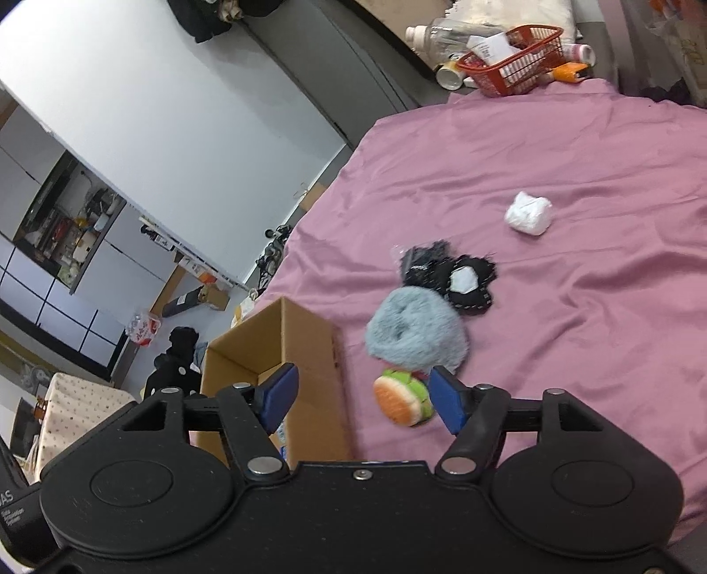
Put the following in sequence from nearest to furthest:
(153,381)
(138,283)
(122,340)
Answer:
(153,381) < (138,283) < (122,340)

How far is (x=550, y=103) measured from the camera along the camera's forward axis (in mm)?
350

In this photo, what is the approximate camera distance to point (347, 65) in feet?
3.541

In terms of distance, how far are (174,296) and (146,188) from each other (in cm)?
125.8

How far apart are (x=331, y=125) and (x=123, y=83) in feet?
3.356

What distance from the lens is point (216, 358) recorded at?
0.389m

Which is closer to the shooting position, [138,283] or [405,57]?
[405,57]

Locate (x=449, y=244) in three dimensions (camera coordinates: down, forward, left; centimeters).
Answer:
(-5.1, 33.9, -9.2)

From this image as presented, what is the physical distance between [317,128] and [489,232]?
54.83 inches

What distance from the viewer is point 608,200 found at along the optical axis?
0.244 m

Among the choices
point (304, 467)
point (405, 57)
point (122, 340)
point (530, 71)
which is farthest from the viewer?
point (122, 340)

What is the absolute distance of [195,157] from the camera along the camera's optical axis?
112.4 cm

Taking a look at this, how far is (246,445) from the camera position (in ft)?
0.204

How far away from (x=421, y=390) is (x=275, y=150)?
138.4 cm

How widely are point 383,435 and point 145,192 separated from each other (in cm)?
124.6

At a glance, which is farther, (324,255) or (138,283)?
(138,283)

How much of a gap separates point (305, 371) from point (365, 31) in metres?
0.675

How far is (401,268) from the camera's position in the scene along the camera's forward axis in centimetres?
35.3

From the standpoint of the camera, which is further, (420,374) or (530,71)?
(530,71)

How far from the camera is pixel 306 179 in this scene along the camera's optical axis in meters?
1.495

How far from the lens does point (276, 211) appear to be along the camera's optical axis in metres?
1.436

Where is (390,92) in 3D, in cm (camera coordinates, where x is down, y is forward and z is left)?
(-78.3, 112.0, -10.9)

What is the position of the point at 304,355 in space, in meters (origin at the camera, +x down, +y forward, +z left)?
(0.061, 0.309, 0.056)
